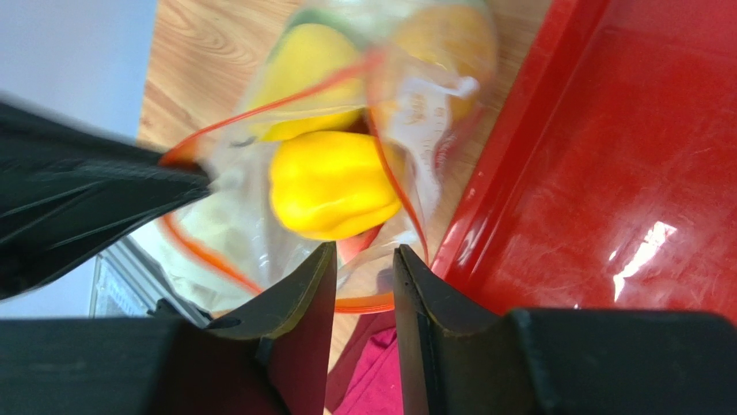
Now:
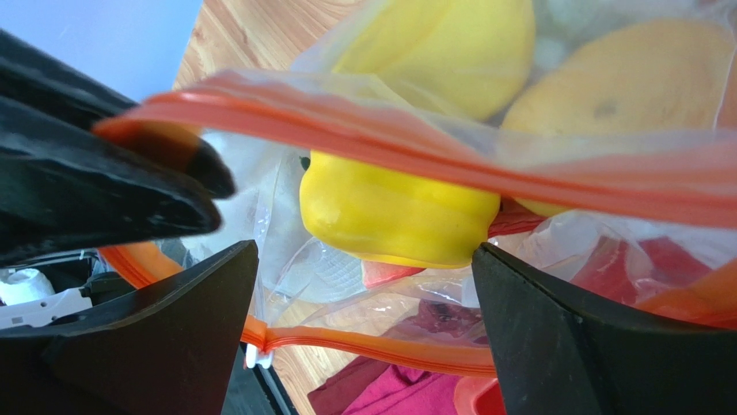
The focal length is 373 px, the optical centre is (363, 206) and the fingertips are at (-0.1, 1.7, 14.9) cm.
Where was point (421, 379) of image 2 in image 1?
[392, 340]
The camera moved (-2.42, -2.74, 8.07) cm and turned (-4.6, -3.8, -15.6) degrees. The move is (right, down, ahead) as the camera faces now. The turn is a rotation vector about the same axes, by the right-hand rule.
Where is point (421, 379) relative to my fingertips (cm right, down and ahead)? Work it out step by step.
In image 1: (392, 340)
Lens distortion: small
Corrected for the turn = (392, 340) rotated by (4.6, 3.8, 15.6) degrees = (383, 314)
Parallax in y = 314 − 379 = -65 px
Pixels from centre = 314 − 206 = 108 px
Depth = (focal length × move down − pixels from centre × move ahead) / parallax = (373 × (-2.74) − 108 × 8.07) / (-65) = (-1022.02 − 871.56) / (-65) = -1893.58 / (-65) = 29.1 cm
Right of the camera = (x − centre x) × depth / focal length = (421 − 363) × 29.1 / 373 = 4.5 cm
Down from the camera = (y − centre y) × depth / focal length = (379 − 206) × 29.1 / 373 = 13.5 cm
Offset = (right, down, depth) − fingertips = (4.5, 13.5, 29.1) − (-0.1, 1.7, 14.9) = (4.6, 11.8, 14.2) cm
Between the fingers? no
